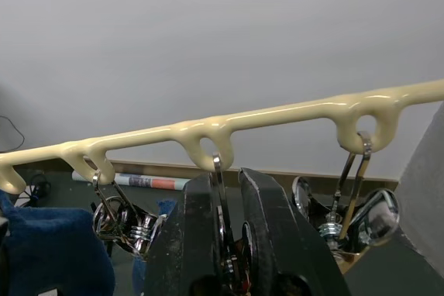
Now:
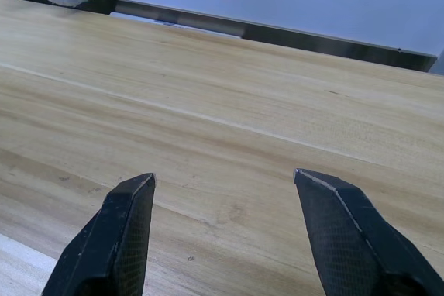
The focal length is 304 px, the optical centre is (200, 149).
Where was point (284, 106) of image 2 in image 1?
out of view
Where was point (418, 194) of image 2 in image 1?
out of view
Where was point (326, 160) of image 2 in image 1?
out of view
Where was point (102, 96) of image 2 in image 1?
out of view
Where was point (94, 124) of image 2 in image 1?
out of view
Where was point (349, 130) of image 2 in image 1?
out of view
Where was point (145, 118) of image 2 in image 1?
out of view
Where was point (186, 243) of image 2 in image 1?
out of view
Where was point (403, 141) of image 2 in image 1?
out of view
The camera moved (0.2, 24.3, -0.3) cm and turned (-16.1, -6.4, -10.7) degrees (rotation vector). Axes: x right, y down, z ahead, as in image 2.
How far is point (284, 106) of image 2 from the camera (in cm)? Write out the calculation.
In image 1: out of view, so can't triangulate
Depth ~ 26.2 cm
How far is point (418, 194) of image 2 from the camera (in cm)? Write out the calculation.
In image 1: out of view, so can't triangulate
Depth ~ 20.1 cm
